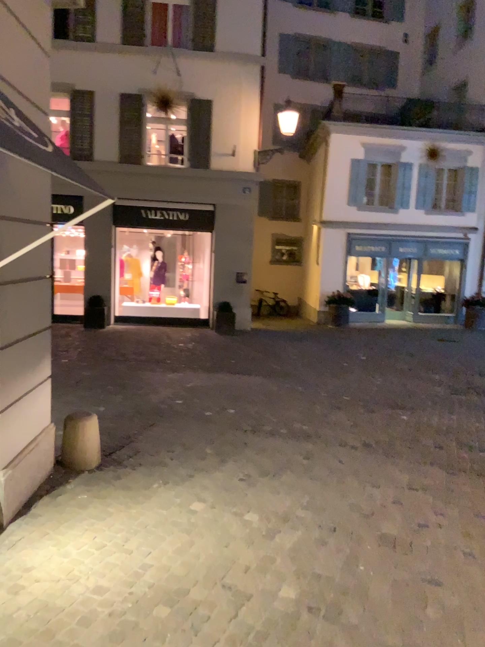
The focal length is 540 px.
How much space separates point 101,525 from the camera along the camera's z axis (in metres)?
3.45

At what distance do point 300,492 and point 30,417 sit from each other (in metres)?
2.09

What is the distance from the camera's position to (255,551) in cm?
326

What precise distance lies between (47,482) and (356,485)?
2412 millimetres

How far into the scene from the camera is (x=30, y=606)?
103 inches

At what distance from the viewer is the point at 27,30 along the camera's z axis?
3.54m

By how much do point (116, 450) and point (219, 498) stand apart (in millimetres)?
1270

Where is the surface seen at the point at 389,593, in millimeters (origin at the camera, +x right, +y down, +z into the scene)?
(797, 1499, 2902)

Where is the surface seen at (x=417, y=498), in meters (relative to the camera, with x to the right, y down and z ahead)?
(1.37, 1.42, 4.20)

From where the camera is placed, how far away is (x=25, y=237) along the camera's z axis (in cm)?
372

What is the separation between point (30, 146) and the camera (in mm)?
2125

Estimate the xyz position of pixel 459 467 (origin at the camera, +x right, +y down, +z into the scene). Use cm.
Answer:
(197, 136, 484)

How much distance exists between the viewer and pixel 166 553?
317 cm

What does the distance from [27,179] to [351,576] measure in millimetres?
3254

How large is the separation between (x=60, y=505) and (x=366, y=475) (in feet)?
8.09

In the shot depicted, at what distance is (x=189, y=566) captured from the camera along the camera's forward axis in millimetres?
3049

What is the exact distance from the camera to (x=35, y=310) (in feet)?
12.7
